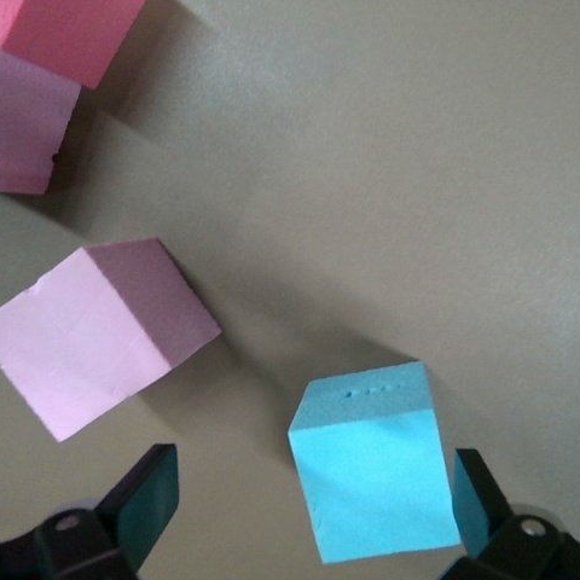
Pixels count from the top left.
Input: Which side would I find the light-blue block on relative to my fingers, left or right? Answer in JSON.
Output: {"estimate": "right"}
Input: tcp to the light-blue block along the approach axis, how far
Answer in centimetres. Answer in JSON.
Output: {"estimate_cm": 2.1}
Input: Vertical offset of the light-blue block w.r.t. gripper axis, tool frame. Answer in centimetres. Answer in JSON. Positive means up.
Output: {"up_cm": 0.8}
